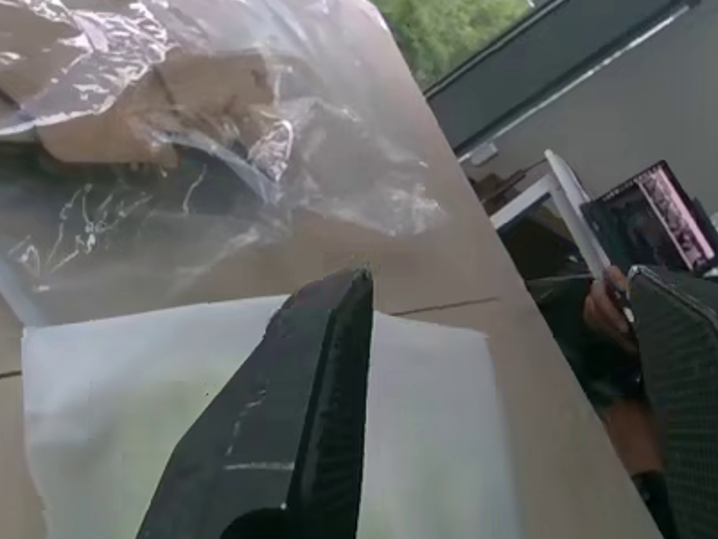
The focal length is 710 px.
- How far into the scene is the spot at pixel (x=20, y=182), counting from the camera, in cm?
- Around 25.6 centimeters.
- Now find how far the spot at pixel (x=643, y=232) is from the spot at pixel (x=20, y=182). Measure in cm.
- Around 94.2 centimeters.
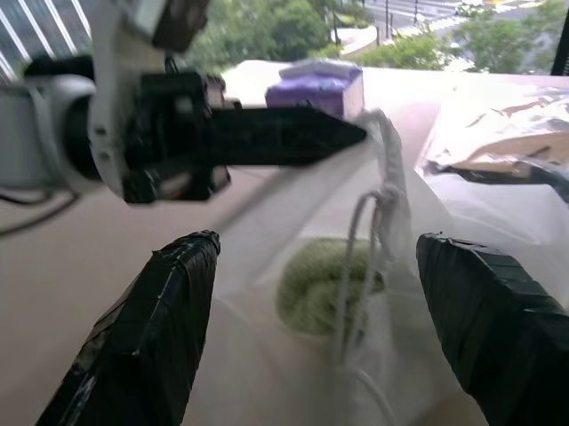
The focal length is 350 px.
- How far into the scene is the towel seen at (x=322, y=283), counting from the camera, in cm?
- Around 21.3 centimeters.
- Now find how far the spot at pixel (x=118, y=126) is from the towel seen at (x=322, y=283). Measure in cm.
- Around 13.9 centimeters.
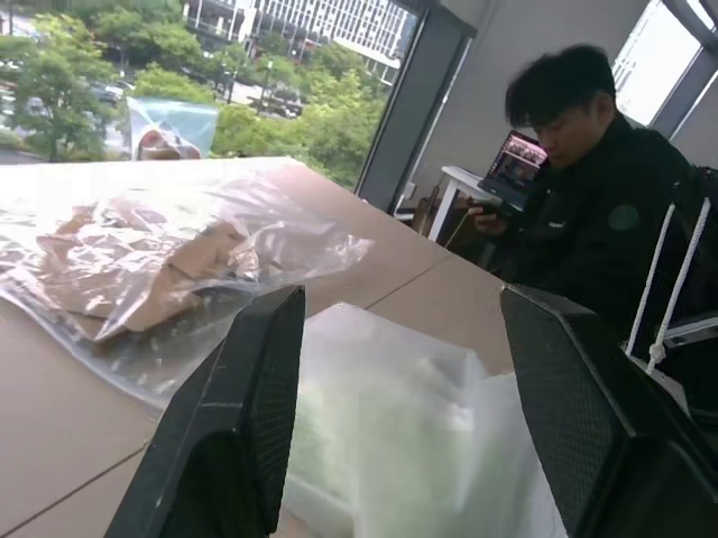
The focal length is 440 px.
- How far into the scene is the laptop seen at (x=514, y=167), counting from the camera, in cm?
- Around 103.2 centimeters.
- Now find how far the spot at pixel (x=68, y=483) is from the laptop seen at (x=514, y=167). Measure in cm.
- Around 101.9 centimeters.
